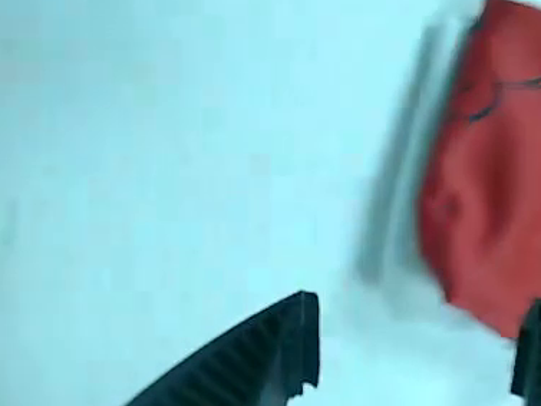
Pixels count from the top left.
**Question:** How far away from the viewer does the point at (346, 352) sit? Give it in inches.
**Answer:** 11.4 in.

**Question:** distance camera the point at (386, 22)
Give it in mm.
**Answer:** 298 mm.

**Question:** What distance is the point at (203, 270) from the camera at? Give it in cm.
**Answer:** 29.2 cm.

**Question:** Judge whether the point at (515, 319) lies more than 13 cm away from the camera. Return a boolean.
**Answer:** True

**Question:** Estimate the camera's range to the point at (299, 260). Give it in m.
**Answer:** 0.292 m.

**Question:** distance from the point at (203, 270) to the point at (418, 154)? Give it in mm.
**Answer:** 109 mm.

